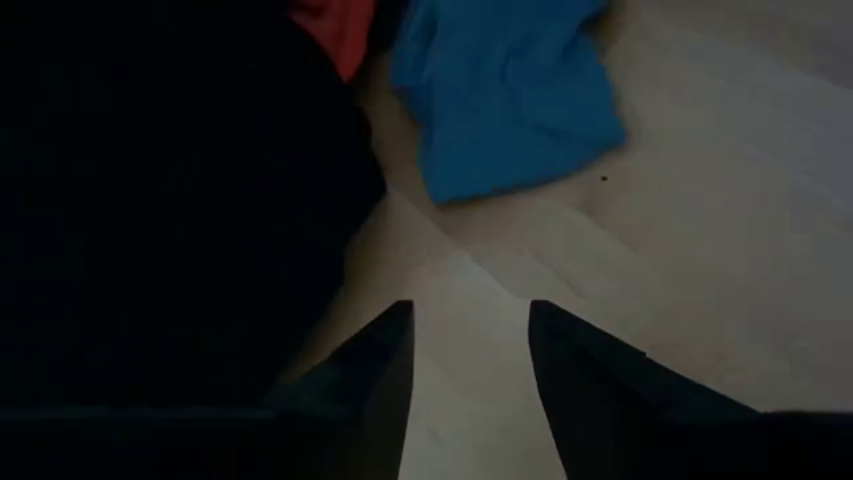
Query: For the fingers to point straight at the black garment at (193, 186), how much horizontal and vertical travel is needed? No need to be exact. Tell me briefly.
Result: You'd go 10 cm to the left and 2 cm up.
Query: Would moving the gripper 3 cm in its pointing direction leave it still before the black garment at (193, 186)? Answer yes or no.
Result: yes
Query: Align with the small blue cloth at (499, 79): left or right? Tell me briefly.
Result: Hmm, right.
Query: Looking through the gripper camera, what's the vertical distance between the gripper's aim line and the small blue cloth? No need to be exact. Tell me briefly.
Result: That's 6 cm up, gripper frame.
